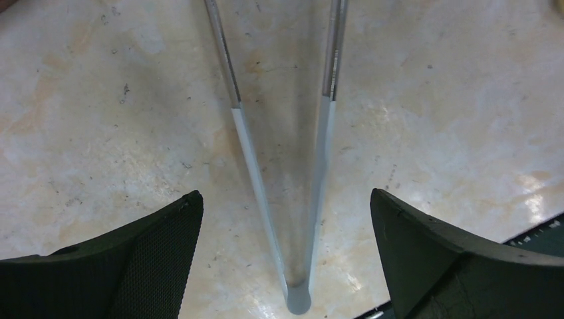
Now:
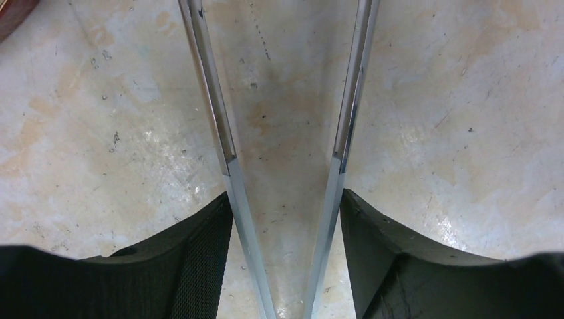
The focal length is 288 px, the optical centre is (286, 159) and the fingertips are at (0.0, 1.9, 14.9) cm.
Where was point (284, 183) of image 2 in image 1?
[278, 123]
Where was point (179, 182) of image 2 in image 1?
[185, 128]
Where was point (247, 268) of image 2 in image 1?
[250, 207]
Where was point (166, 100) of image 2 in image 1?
[171, 52]
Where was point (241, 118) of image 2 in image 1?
[238, 65]
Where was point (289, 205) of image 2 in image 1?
[284, 143]
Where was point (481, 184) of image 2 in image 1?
[442, 115]
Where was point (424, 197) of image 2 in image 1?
[397, 129]
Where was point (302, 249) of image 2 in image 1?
[298, 186]
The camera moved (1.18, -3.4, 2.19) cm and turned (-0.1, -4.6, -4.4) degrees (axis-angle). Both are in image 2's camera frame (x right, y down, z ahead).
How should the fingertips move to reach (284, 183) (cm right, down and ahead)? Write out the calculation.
Same point in image 1: (278, 123)
Lens distortion: small
With the camera's turn undone = (278, 123) rotated by (0.1, 4.6, 4.4) degrees = (304, 123)
Disparity in y = 123 - 183 = -60 px
Pixels from centre = 123 - 159 = -36 px
Depth = (focal length · move down - pixels from centre · move ahead) / disparity = (288 · (-3.4) - (-36) · 2.19) / (-60) = (-979.2 - (-78.84)) / (-60) = -900.36 / (-60) = 15.0 cm
Right of the camera = (x - centre x) · depth / focal length = (284 - 286) · 15.0 / 288 = -0.1 cm
Down from the camera = (y - centre y) · depth / focal length = (183 - 159) · 15.0 / 288 = 1.2 cm
From the fingertips = (right, down, depth) - fingertips = (-0.1, 1.2, 15.0) - (0.0, 1.9, 14.9) = (-0.1, -0.7, 0.1) cm
Is that point where the fingertips would close? maybe
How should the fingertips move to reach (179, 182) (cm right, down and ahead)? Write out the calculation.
Same point in image 1: (185, 128)
Lens distortion: small
With the camera's turn undone = (185, 128) rotated by (0.1, 4.6, 4.4) degrees = (213, 122)
Disparity in y = 122 - 182 = -60 px
Pixels from centre = 122 - 159 = -37 px
Depth = (focal length · move down - pixels from centre · move ahead) / disparity = (288 · (-3.4) - (-37) · 2.19) / (-60) = (-979.2 - (-81.03)) / (-60) = -898.17 / (-60) = 15.0 cm
Right of the camera = (x - centre x) · depth / focal length = (179 - 286) · 15.0 / 288 = -5.6 cm
Down from the camera = (y - centre y) · depth / focal length = (182 - 159) · 15.0 / 288 = 1.2 cm
From the fingertips = (right, down, depth) - fingertips = (-5.6, 1.2, 15.0) - (0.0, 1.9, 14.9) = (-5.6, -0.7, 0.1) cm
Is that point where the fingertips would close? no
